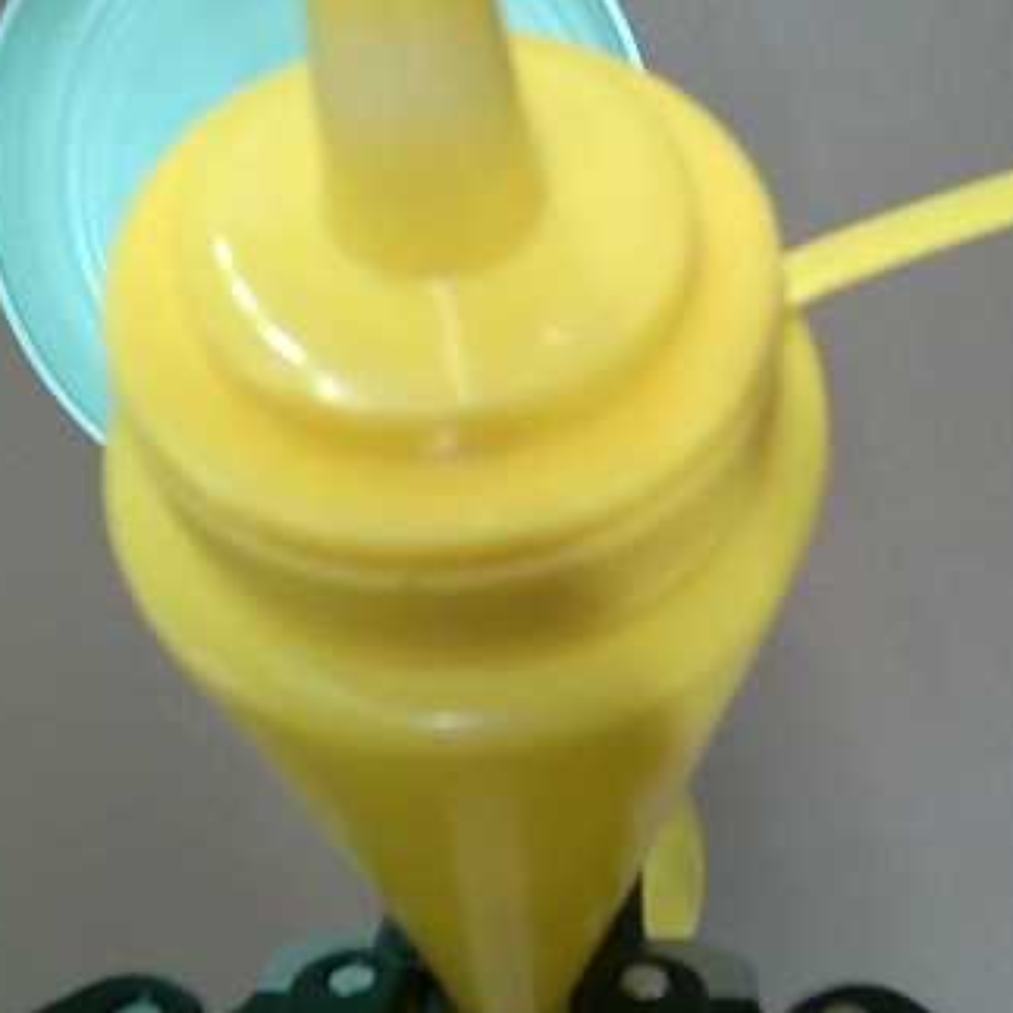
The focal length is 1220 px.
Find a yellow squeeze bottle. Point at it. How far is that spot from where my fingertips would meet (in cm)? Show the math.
Where the fingertips would meet: at (536, 892), depth: about 16.4 cm
Yellow squeeze bottle: at (465, 446), depth: about 7.2 cm
Ahead = object depth - fingertip depth = 7.2 - 16.4 = -9.2 cm
Right of the fingertips: about 0.2 cm
Down from the fingertips: about -6.0 cm
Distance = sqrt(ahead^2 + right^2 + down^2) = sqrt((-9.2)^2 + 0.2^2 + (-6.0)^2) = 11.0 cm
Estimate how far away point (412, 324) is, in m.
0.07
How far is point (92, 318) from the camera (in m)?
0.36
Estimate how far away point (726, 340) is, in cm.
7.7
